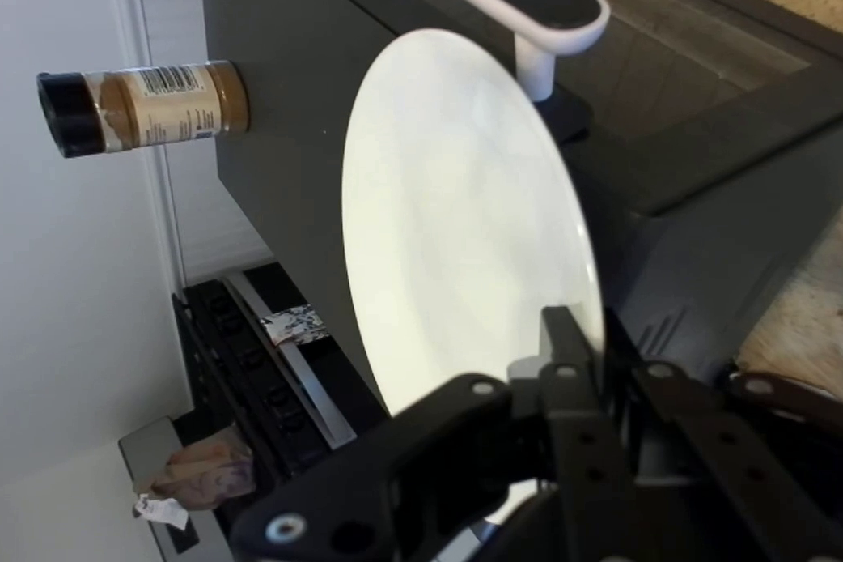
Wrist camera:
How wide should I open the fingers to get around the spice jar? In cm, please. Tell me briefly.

Around 4 cm across.

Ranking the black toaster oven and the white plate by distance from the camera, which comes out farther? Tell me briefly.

The more distant is the black toaster oven.

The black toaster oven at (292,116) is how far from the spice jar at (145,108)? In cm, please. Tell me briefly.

About 9 cm, straight-line.

